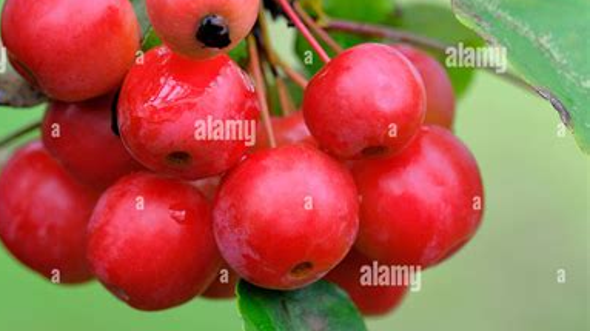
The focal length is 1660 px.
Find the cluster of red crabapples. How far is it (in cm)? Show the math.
Pixel: (214, 180)
Edge pixels: (11, 60), (478, 213)
Apparent size = sqrt((478 - 11)**2 + (213 - 60)**2) = 491 px
Actual size ~ 8.1 cm
Depth = focal length * actual size / apparent size = 1660 * 8.1 / 491 = 27.4 cm
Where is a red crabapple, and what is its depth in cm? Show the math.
Pixel: (285, 216)
Edge pixels: (228, 264), (344, 168)
Apparent size = sqrt((344 - 228)**2 + (264 - 168)**2) = 151 px
Actual size ~ 2.4 cm
Depth = focal length * actual size / apparent size = 1660 * 2.4 / 151 = 26.4 cm
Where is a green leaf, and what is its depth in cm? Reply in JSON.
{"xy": [307, 330], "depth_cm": 28.4}
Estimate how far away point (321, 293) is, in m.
0.289
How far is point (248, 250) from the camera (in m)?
0.269
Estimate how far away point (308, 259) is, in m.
0.271
